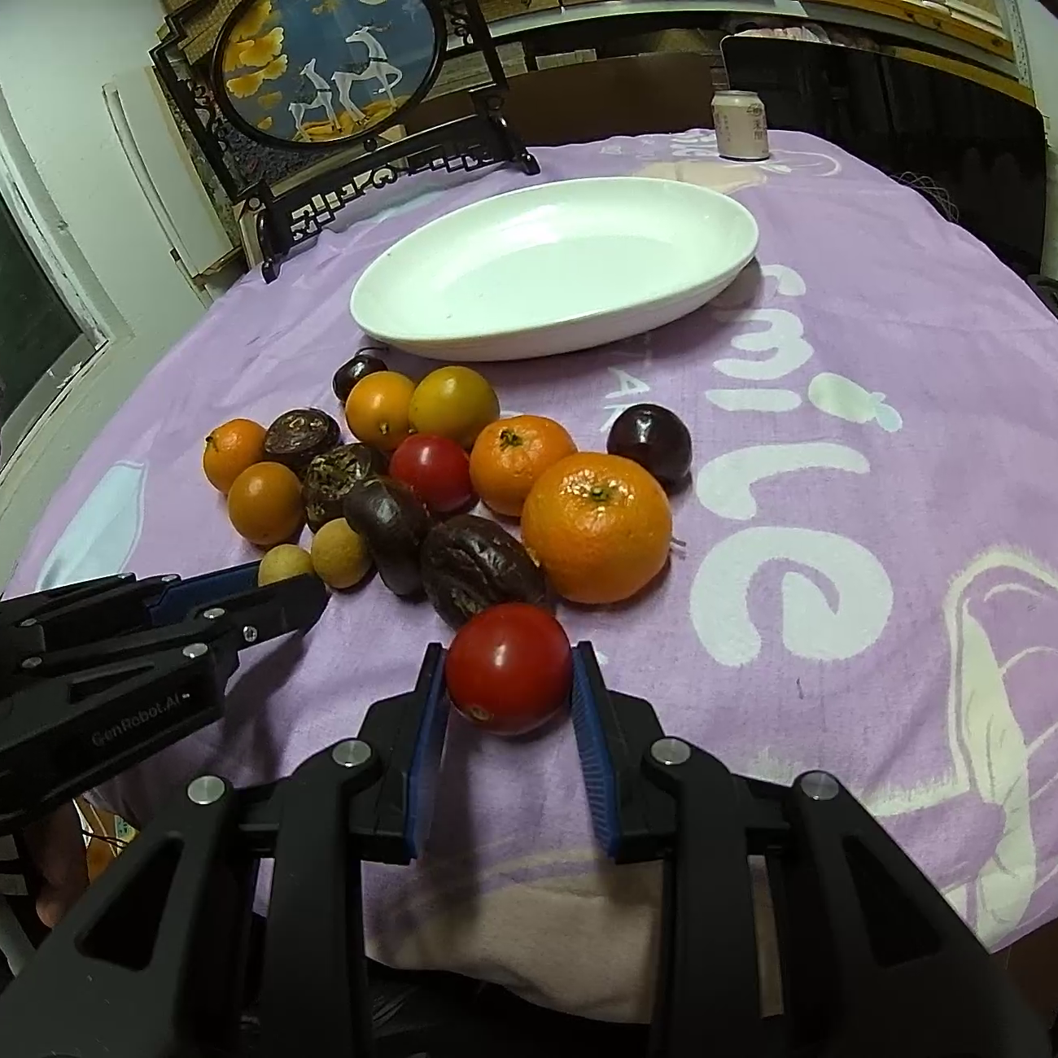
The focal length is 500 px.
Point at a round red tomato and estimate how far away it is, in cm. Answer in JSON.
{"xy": [431, 465], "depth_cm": 18.1}
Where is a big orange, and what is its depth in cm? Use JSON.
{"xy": [594, 523], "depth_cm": 13.6}
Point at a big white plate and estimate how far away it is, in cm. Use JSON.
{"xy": [567, 266], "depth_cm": 29.5}
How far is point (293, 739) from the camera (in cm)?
14.6
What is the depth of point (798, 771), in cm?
10.0
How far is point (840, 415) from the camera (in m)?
0.17
